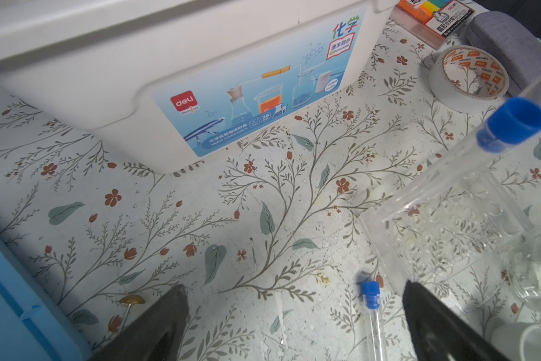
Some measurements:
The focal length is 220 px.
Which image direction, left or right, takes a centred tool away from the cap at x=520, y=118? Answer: Left
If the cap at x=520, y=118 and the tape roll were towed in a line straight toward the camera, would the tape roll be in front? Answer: No
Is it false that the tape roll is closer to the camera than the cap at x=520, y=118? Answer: Yes
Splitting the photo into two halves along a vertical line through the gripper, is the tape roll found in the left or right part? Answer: Right
